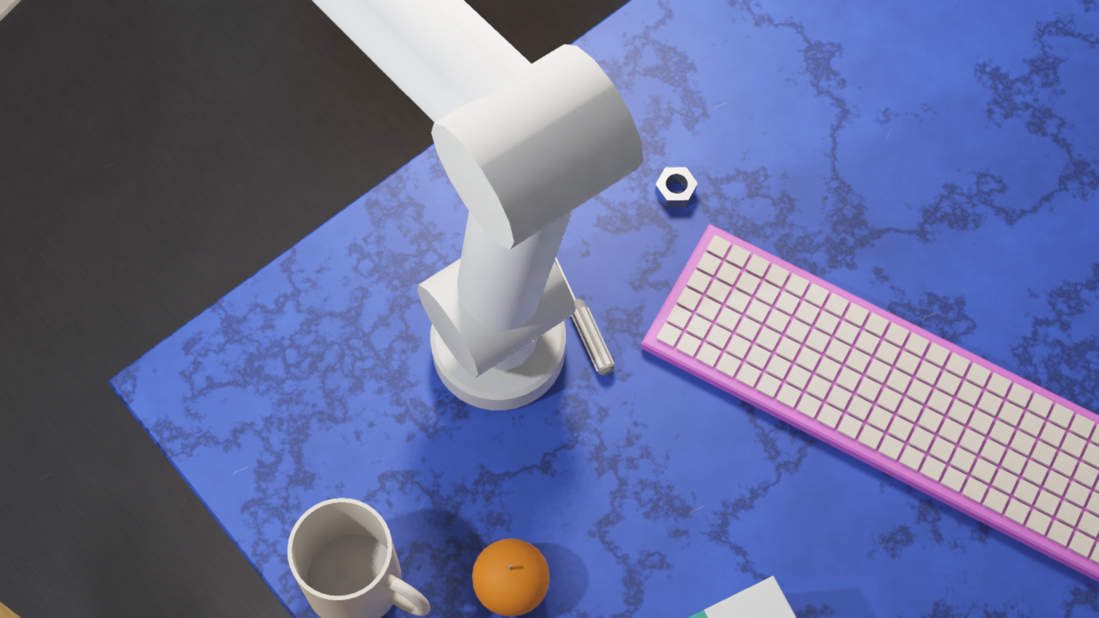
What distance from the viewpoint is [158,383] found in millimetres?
1465

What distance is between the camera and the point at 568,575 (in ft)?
4.61

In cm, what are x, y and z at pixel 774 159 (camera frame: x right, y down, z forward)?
(20.3, -13.6, 155.1)

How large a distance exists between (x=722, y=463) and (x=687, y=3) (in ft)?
1.48

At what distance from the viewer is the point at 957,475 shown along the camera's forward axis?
1.42 metres

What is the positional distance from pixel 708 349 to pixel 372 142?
3.534 feet

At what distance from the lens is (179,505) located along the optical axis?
2226 mm

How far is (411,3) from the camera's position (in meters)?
1.05

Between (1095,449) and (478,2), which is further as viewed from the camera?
(478,2)

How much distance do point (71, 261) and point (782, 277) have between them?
122.3cm

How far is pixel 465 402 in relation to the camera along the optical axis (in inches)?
57.31

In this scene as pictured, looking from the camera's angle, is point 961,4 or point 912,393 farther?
point 961,4

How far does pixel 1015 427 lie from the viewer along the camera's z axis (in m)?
1.44

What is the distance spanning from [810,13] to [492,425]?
19.80 inches

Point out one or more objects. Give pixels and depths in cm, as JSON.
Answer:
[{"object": "screwdriver", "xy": [591, 334], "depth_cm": 146.9}, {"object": "mug", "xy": [349, 562], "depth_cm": 140.3}]

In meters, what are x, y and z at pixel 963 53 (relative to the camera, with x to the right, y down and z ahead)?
(0.386, -0.238, 1.595)

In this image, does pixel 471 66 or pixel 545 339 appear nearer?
pixel 471 66

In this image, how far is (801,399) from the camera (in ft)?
4.75
